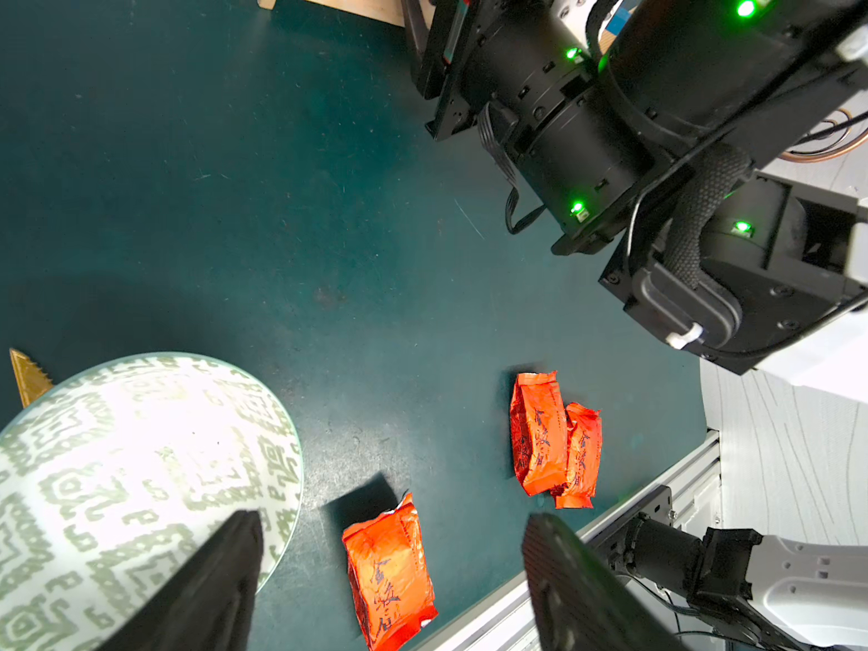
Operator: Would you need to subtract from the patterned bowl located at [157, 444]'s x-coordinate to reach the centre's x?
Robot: no
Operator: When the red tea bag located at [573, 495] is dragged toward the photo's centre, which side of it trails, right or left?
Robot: right
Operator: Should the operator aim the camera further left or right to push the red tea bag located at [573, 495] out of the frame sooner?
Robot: left
